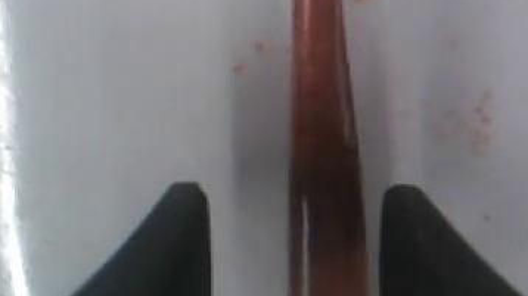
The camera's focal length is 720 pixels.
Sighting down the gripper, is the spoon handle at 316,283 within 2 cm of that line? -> yes
